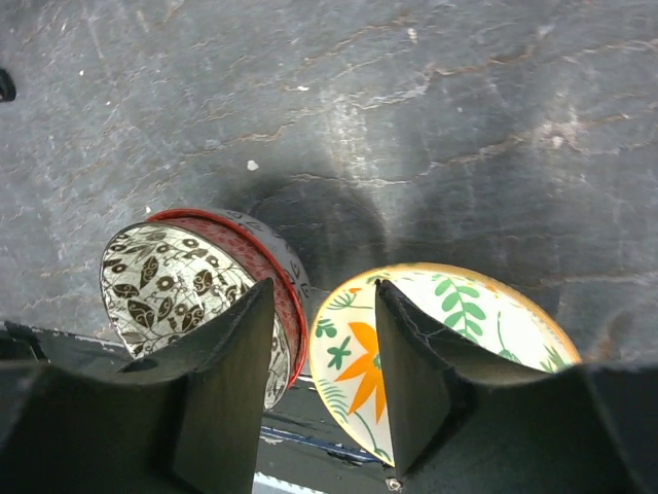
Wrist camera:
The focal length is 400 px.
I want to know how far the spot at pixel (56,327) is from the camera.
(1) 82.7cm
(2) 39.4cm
(2)
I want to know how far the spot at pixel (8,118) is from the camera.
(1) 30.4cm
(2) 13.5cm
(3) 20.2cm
(1)
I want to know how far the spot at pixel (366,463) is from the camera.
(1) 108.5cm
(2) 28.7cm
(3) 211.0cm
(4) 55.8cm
(2)
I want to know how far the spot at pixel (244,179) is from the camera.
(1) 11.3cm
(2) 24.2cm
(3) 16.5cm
(2)
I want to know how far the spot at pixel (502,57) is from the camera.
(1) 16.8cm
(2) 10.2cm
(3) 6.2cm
(1)
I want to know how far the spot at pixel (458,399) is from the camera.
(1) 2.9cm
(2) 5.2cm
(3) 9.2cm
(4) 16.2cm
(2)
